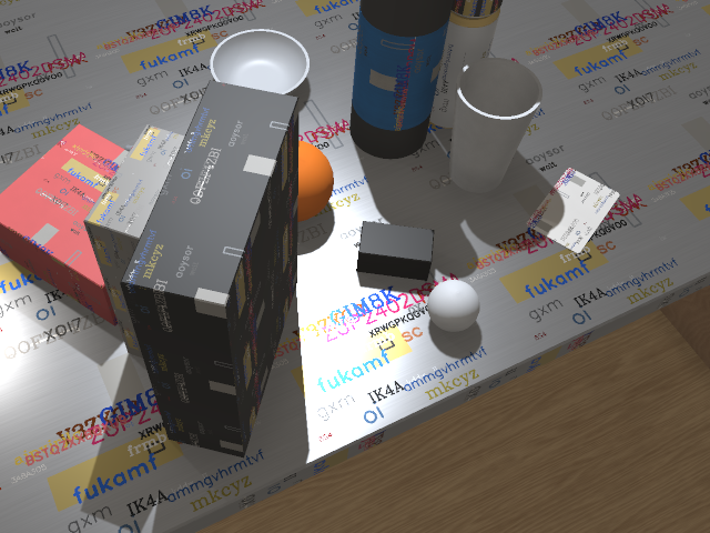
1. How far is the card at (572, 210) from me, looking through this camera? Give it in centimeters. Round it. Leave out the unit.
80
2. If I'm looking through this camera, how far away is the point at (600, 362)? Give it in centimeters. Round it. Leave out the unit.
155
3. Work out how far the box at (395, 250) is from the camera's viewpoint. Give it in centimeters. Round it. Leave out the unit.
72
4. Depth check: which is nearer the camera, the bowl at (261, 61) or the cup at (483, 132)?
cup
5. Judging from the image, how far is the box at (395, 250) from the card at (572, 210)? Give it in centimeters. Round it. Leave out the unit.
19
